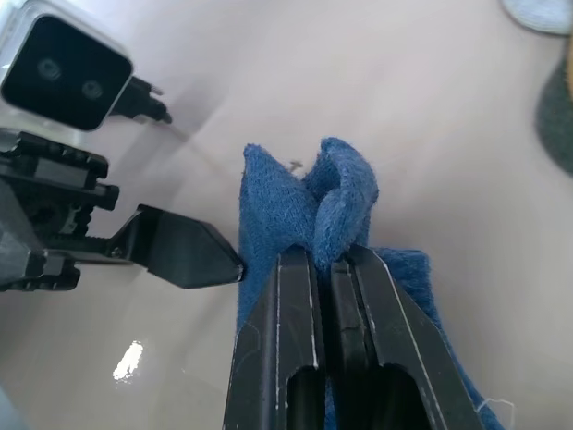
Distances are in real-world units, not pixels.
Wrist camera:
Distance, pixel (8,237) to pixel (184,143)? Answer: About 13.3 centimeters apart.
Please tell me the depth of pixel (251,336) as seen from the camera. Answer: 6.3 centimeters from the camera.
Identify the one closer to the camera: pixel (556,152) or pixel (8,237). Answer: Pixel (8,237) is the nearer one.
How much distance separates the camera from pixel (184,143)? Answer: Somewhere near 22.6 centimeters.
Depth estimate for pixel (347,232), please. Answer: I'd say 8.2 centimeters.
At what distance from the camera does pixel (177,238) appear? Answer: Roughly 16.0 centimeters.
